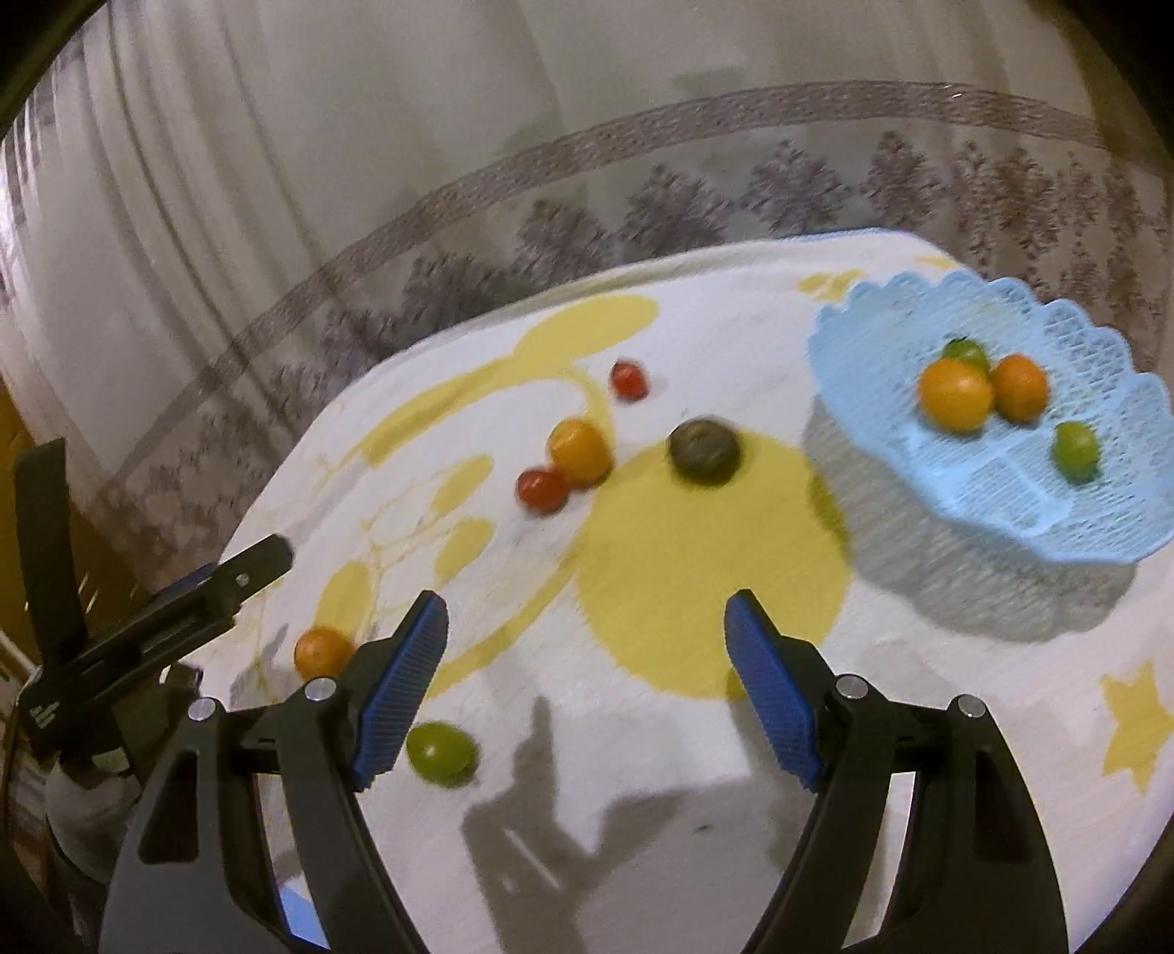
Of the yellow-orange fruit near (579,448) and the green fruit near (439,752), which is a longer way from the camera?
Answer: The yellow-orange fruit
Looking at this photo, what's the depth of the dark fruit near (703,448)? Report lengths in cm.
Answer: 22.7 centimeters
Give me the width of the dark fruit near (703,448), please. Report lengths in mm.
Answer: 39 millimeters
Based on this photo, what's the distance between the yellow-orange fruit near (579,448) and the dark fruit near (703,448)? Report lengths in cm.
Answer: 6.8 centimeters
